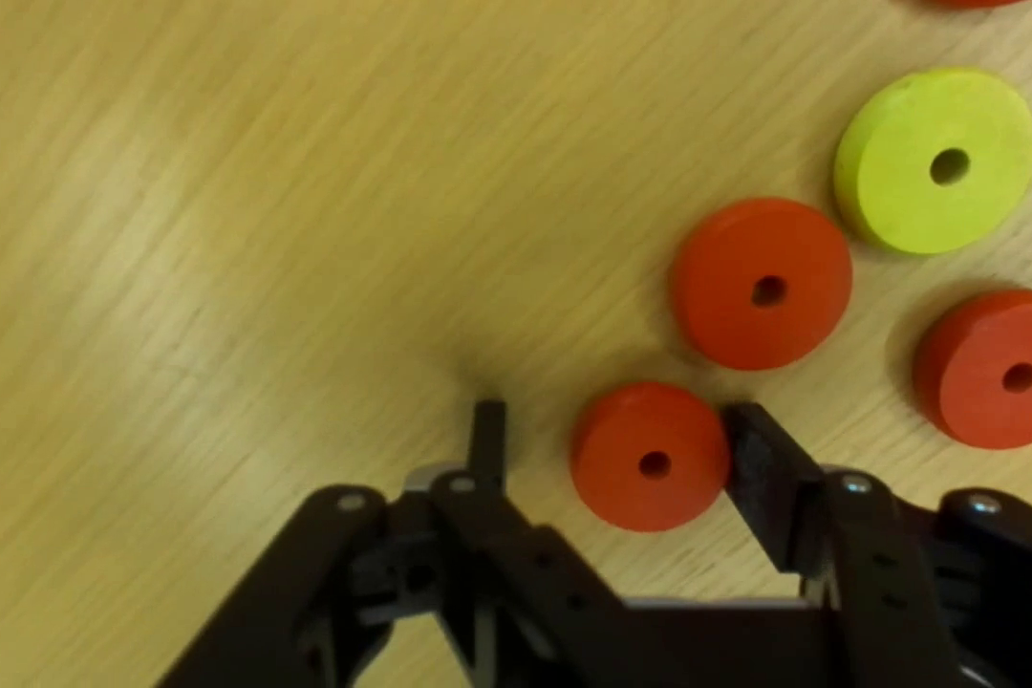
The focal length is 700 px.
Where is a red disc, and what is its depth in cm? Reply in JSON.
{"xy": [649, 452], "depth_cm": 16.2}
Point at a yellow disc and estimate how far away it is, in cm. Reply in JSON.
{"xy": [937, 149], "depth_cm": 13.6}
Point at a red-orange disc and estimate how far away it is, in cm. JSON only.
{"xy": [1010, 352], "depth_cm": 15.1}
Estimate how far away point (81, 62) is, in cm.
13.4
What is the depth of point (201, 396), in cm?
16.1
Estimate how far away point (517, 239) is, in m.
0.149
